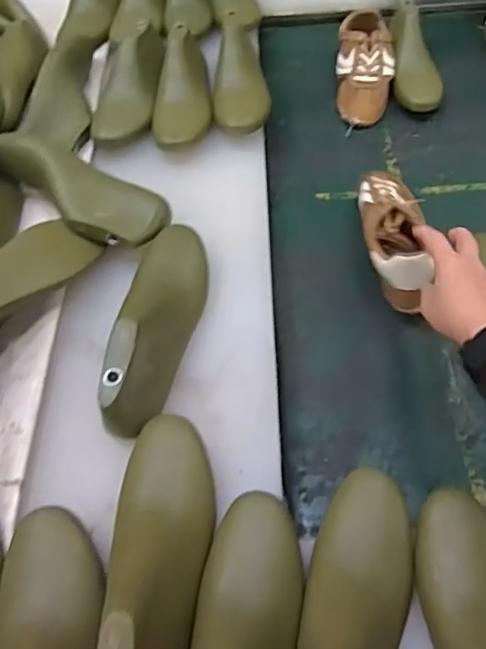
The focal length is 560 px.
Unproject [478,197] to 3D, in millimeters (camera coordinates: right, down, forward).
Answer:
(318, -177, 705)

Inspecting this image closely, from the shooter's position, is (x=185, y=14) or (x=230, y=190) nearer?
(x=230, y=190)

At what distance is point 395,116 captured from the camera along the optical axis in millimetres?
800

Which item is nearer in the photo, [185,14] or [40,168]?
[40,168]

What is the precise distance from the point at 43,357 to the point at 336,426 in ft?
1.001

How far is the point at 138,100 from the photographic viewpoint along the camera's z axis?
75.6cm

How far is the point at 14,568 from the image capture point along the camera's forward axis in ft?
1.597

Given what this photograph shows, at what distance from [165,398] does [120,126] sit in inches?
15.50

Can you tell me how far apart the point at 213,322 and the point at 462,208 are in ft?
1.197

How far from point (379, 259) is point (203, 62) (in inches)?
17.83

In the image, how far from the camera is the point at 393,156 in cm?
75.9

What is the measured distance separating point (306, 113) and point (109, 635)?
699 millimetres

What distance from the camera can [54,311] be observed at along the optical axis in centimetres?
63.4

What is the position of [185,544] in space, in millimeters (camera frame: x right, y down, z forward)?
(-40, 161, 473)

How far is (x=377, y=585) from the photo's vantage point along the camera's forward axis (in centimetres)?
44.2

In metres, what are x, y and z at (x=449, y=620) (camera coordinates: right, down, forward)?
(0.151, 0.203, 0.423)

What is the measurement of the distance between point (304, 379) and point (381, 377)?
0.082m

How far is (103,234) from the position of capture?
2.105 feet

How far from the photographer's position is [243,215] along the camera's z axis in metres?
0.660

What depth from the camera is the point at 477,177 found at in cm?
72.0
